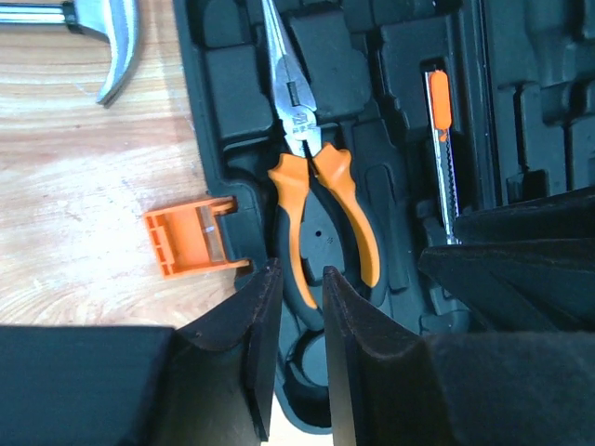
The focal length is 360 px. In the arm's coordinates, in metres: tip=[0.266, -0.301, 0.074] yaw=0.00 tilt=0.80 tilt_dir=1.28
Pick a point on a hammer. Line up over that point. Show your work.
Hammer: pixel (110, 20)
Where the gripper would land: (284, 256)
Error right in the picture: about -0.077 m
Error up in the picture: about 0.104 m
Picture right, in the arm's axes = (cos(yaw), sin(yaw)) = (cos(0.00), sin(0.00)) = (1.000, 0.000)
Picture up, in the arm's axes = (-sin(yaw), cos(yaw)) = (0.000, 1.000)
Move = error right * picture right + error up * picture up = -0.077 * (1.000, 0.000) + 0.104 * (0.000, 1.000) = (-0.077, 0.104) m
Target = tip + move = (0.266, -0.301) + (-0.077, 0.104) = (0.189, -0.197) m
Distance to move = sqrt((-0.077)^2 + 0.104^2) = 0.129 m
Lined up already (within 0.02 m)? 0.129 >= 0.02, so no
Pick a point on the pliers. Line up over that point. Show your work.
Pliers: pixel (294, 101)
Where the gripper would land: (284, 256)
Error right in the picture: about 0.003 m
Error up in the picture: about 0.074 m
Picture right, in the arm's axes = (cos(yaw), sin(yaw)) = (cos(0.00), sin(0.00)) = (1.000, 0.000)
Picture up, in the arm's axes = (-sin(yaw), cos(yaw)) = (0.000, 1.000)
Move = error right * picture right + error up * picture up = 0.003 * (1.000, 0.000) + 0.074 * (0.000, 1.000) = (0.003, 0.074) m
Target = tip + move = (0.266, -0.301) + (0.003, 0.074) = (0.269, -0.227) m
Distance to move = sqrt(0.003^2 + 0.074^2) = 0.074 m
Lined up already (within 0.02 m)? 0.074 >= 0.02, so no
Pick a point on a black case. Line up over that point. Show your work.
Black case: pixel (517, 58)
Where the gripper would land: (284, 256)
Error right in the picture: about 0.143 m
Error up in the picture: about 0.113 m
Picture right, in the arm's axes = (cos(yaw), sin(yaw)) = (cos(0.00), sin(0.00)) = (1.000, 0.000)
Picture up, in the arm's axes = (-sin(yaw), cos(yaw)) = (0.000, 1.000)
Move = error right * picture right + error up * picture up = 0.143 * (1.000, 0.000) + 0.113 * (0.000, 1.000) = (0.143, 0.113) m
Target = tip + move = (0.266, -0.301) + (0.143, 0.113) = (0.409, -0.188) m
Distance to move = sqrt(0.143^2 + 0.113^2) = 0.182 m
Lined up already (within 0.02 m)? 0.182 >= 0.02, so no
